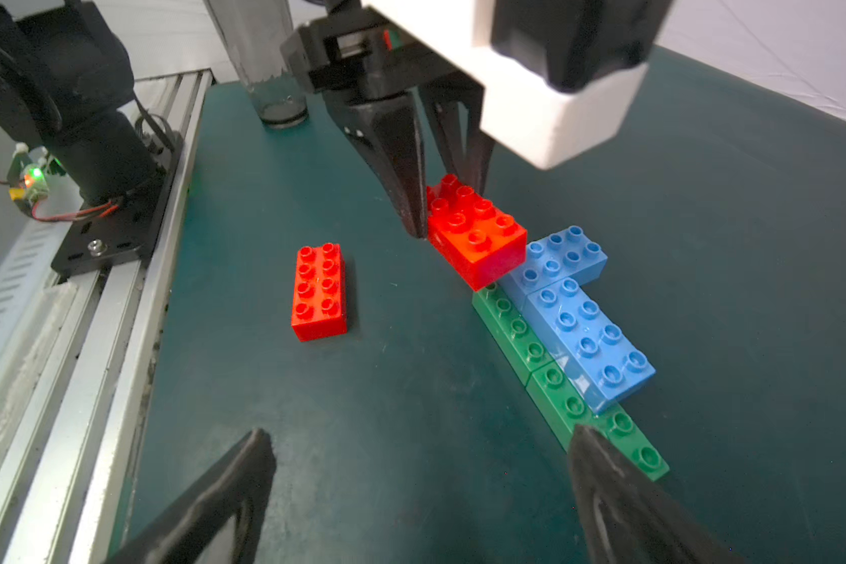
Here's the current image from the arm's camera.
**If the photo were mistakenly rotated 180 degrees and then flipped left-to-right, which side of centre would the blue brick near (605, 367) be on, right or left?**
right

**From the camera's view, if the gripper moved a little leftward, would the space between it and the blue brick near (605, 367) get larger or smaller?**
larger

